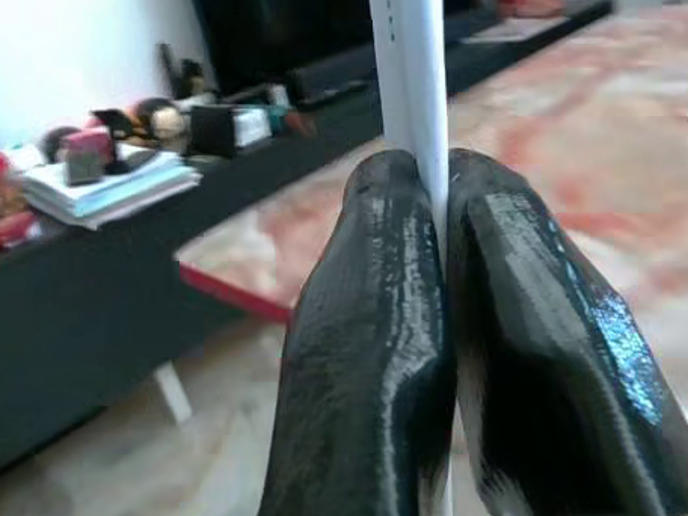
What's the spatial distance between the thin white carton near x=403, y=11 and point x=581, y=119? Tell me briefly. About 20.5 inches.
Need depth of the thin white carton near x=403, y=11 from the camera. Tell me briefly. 2.8 inches, roughly.
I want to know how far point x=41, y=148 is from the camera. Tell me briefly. I'd estimate 53.8 inches.
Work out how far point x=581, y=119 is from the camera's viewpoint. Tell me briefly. It's roughly 21.3 inches from the lens.
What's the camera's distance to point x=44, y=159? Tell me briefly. I'd estimate 53.1 inches.
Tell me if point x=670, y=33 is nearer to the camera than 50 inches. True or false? True.
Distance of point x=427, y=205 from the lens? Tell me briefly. Its depth is about 3.0 inches.
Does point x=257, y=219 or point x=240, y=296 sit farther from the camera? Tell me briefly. Point x=257, y=219.
